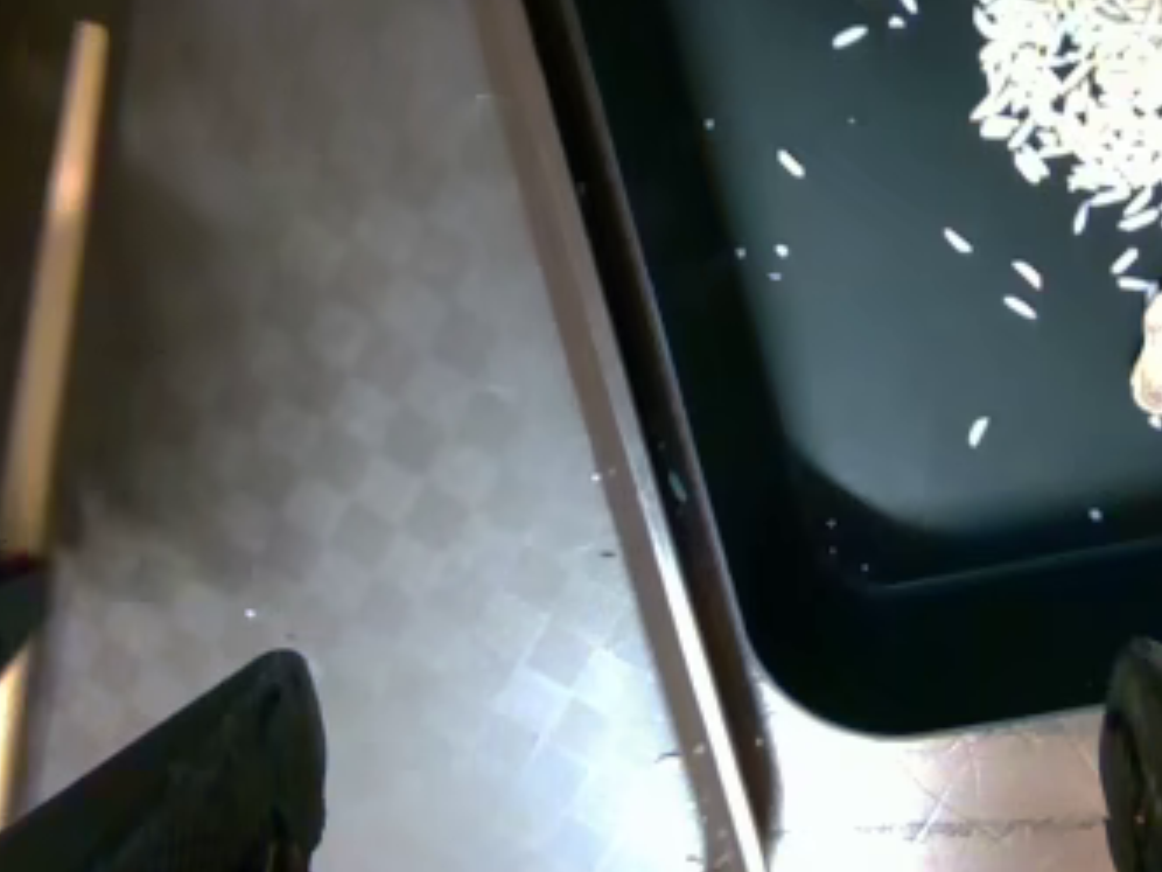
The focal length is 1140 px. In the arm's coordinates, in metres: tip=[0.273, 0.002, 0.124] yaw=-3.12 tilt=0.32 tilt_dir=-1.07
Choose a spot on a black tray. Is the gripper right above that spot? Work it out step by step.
Black tray: pixel (953, 569)
Going straight down, the gripper lands at: (795, 413)
Error right in the image ~ 0.031 m
Error up in the image ~ -0.031 m
Image right, in the arm's axes = (cos(yaw), sin(yaw)) = (cos(-3.12), sin(-3.12)) = (-1.000, -0.022)
Image up, in the arm's axes = (-sin(yaw), cos(yaw)) = (0.022, -1.000)
Move = error right * image right + error up * image up = 0.031 * (-1.000, -0.022) + (-0.031) * (0.022, -1.000) = (-0.032, 0.030) m
Target = tip + move = (0.273, 0.002) + (-0.032, 0.030) = (0.241, 0.032) m
Distance to move = sqrt((-0.032)**2 + 0.030**2) = 0.044 m
Lined up (within 0.02 m)? 0.044 >= 0.02, so no
